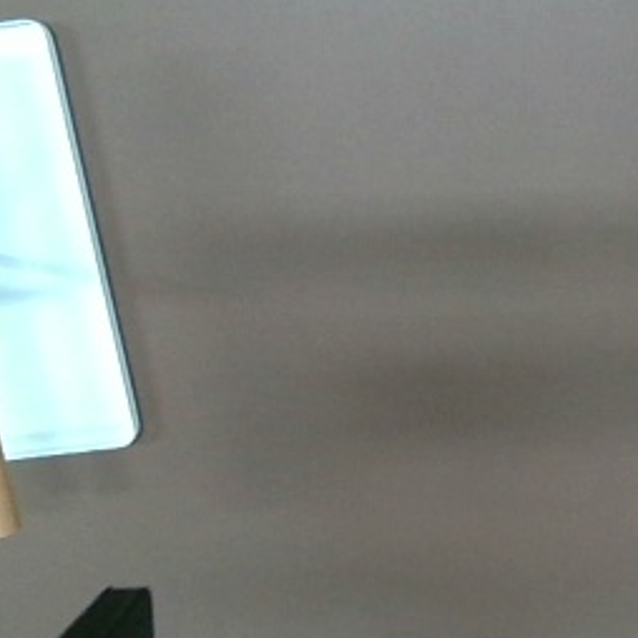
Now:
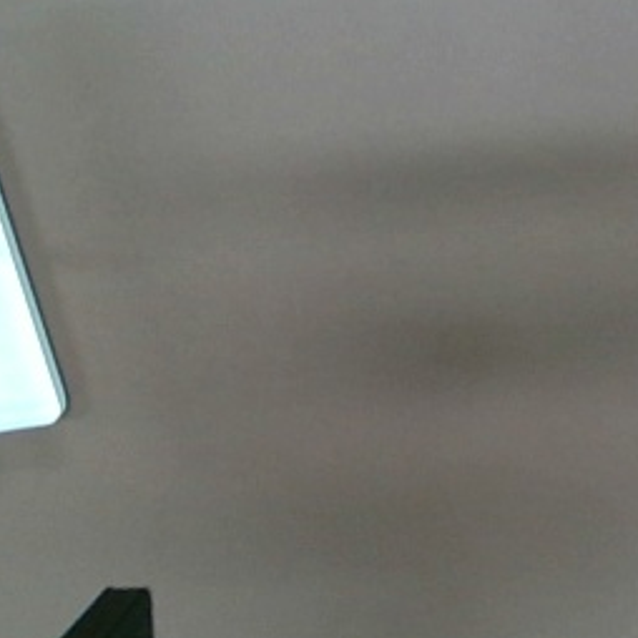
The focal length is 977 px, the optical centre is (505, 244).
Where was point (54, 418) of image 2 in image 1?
[128, 441]
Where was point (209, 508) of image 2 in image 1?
[270, 536]
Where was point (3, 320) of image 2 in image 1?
[88, 344]
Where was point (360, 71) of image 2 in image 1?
[446, 121]
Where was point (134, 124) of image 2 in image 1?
[228, 162]
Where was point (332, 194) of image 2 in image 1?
[412, 236]
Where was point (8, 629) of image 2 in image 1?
out of view
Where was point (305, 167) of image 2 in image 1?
[387, 209]
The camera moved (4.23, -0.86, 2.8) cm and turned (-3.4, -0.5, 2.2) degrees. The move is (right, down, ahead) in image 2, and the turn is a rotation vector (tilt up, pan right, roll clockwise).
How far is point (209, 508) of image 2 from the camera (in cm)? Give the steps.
Same point in image 1: (270, 536)
Lens distortion: small
Without the rotation = (270, 536) rotated by (3.4, 0.5, -2.2) degrees = (293, 482)
Parallax in x = 293 - 209 = 84 px
Pixels from centre = 293 - 505 = -212 px
Depth = (focal length * move right - pixels from centre * move ahead) / parallax = (977 * 4.23 - (-212) * 2.8) / 84 = (4132.71 - (-593.6)) / 84 = 4726.31 / 84 = 56.3 cm
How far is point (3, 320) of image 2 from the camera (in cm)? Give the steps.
Same point in image 1: (88, 344)
Lens distortion: small
Without the rotation = (88, 344) rotated by (3.4, 0.5, -2.2) degrees = (103, 301)
Parallax in x = 103 - 3 = 100 px
Pixels from centre = 103 - 505 = -402 px
Depth = (focal length * move right - pixels from centre * move ahead) / parallax = (977 * 4.23 - (-402) * 2.8) / 100 = (4132.71 - (-1125.6)) / 100 = 5258.31 / 100 = 52.6 cm
